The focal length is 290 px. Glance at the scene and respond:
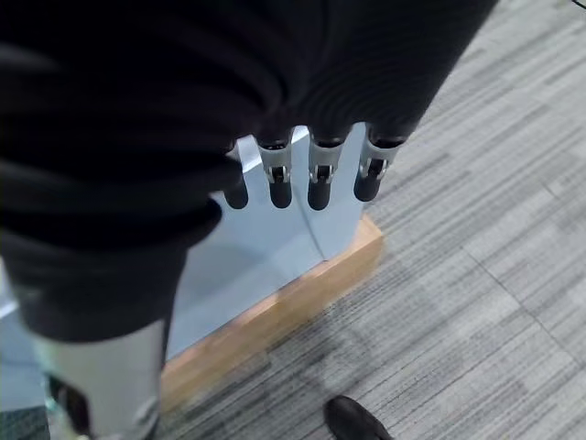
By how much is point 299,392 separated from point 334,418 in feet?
0.246

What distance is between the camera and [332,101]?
85 millimetres

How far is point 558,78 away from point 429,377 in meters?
0.916

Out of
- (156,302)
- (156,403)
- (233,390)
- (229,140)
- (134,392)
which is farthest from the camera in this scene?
(233,390)

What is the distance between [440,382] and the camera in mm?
522

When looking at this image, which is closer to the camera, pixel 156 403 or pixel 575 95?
pixel 156 403

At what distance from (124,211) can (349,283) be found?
1.831ft

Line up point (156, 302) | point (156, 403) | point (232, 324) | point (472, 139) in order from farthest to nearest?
1. point (472, 139)
2. point (232, 324)
3. point (156, 403)
4. point (156, 302)

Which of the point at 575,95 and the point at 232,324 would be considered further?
the point at 575,95

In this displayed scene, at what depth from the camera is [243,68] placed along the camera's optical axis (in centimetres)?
5.7

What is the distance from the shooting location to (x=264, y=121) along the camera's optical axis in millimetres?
81

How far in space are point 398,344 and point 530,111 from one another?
0.727m

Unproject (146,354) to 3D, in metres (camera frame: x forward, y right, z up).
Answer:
(0.122, -0.056, -0.050)

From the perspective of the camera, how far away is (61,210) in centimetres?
7.1

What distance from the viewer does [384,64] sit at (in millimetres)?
72

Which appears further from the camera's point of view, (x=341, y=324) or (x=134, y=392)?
(x=341, y=324)

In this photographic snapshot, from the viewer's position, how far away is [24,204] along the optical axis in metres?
0.069

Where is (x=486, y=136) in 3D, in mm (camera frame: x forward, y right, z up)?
(748, 535, 257)

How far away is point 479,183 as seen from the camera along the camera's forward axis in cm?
68.8

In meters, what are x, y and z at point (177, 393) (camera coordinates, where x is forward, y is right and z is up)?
(0.549, -0.195, -0.300)

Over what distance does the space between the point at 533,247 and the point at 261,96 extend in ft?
2.475

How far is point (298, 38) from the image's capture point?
5.7cm
